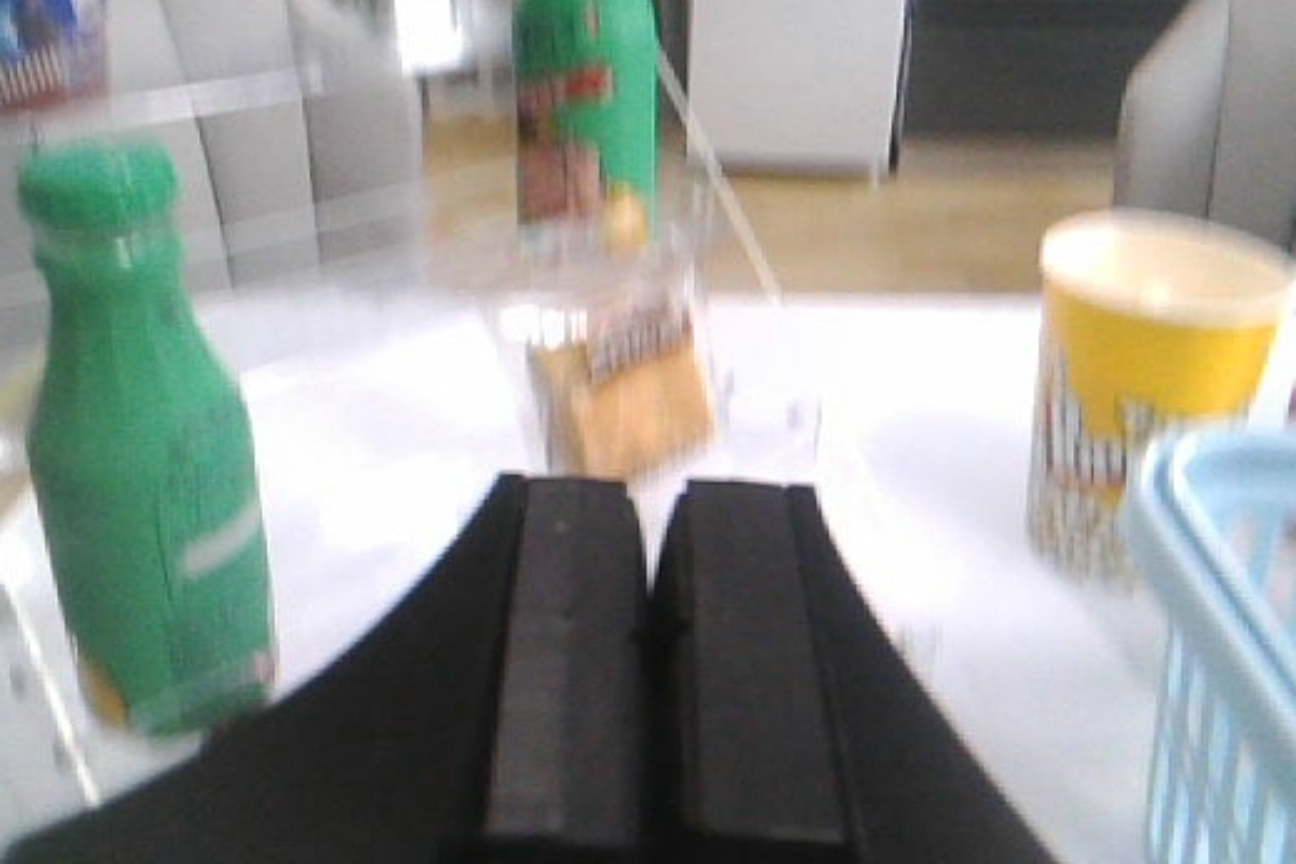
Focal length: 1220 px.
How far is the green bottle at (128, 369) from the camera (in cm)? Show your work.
True size ≈ 19.0 cm
Endpoints: (97, 146), (180, 730)
Size in pixels = √((180 - 97)² + (730 - 146)²) = 590 px
Depth = focal length · true size / size in pixels = 1220 · 19.0 / 590 = 39.3 cm
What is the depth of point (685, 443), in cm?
55.7
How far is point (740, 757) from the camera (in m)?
0.08
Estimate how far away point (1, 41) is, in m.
0.44
